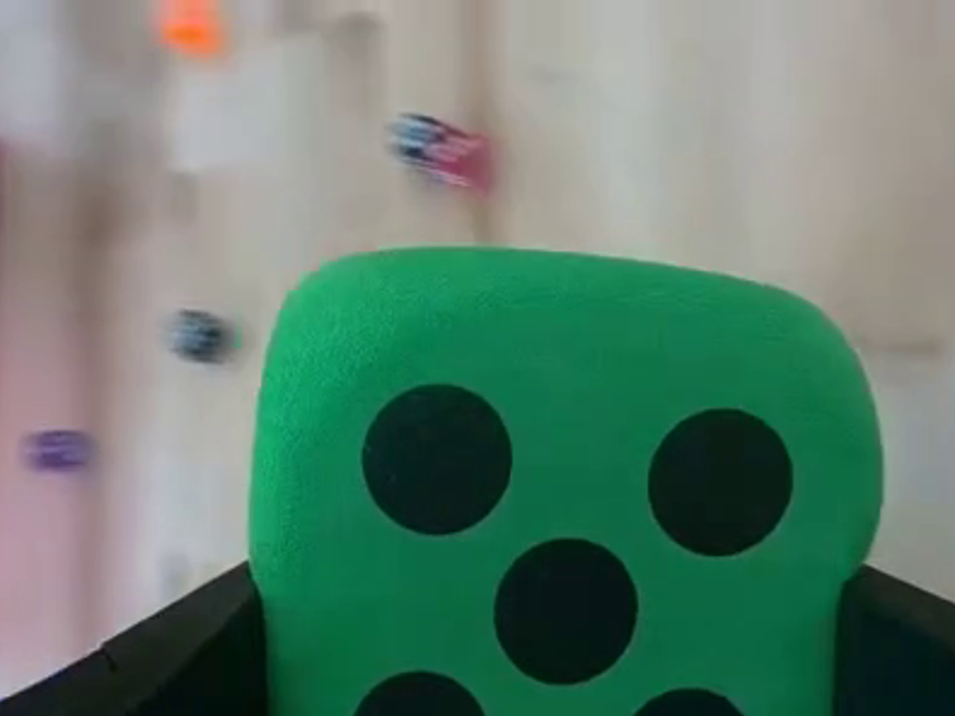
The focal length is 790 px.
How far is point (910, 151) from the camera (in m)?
0.211
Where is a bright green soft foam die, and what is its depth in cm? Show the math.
Location: (562, 557)
Endpoints: (252, 559), (861, 559)
Size in the image = 861 - 252 = 609 px
True size ≈ 6.9 cm
Distance = focal length · true size / size in the image = 790 · 6.9 / 609 = 9.0 cm
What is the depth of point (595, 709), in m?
0.089
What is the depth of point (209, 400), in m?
0.279
